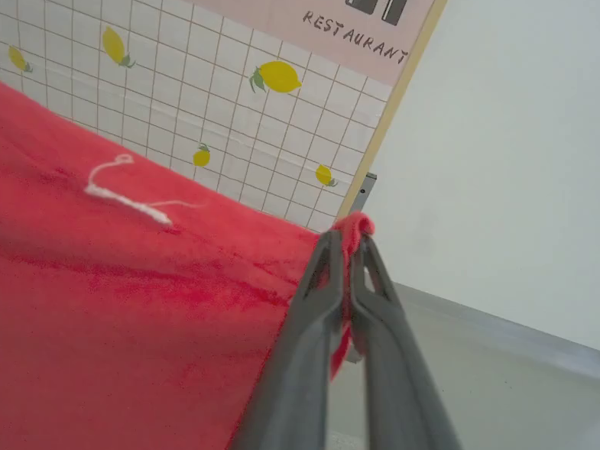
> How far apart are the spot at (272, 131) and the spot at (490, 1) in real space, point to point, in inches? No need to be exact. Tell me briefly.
The real-world distance between the spot at (272, 131) and the spot at (490, 1) is approximately 19 in.
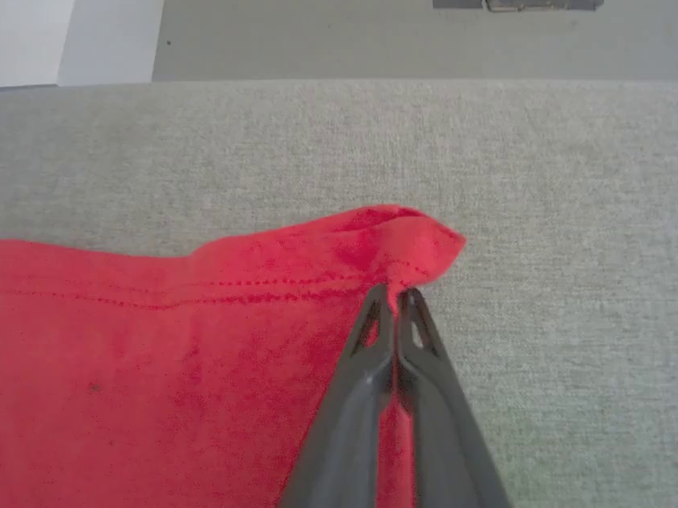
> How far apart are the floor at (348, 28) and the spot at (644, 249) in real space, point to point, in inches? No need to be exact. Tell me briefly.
The real-world distance between the floor at (348, 28) and the spot at (644, 249) is approximately 24 in.
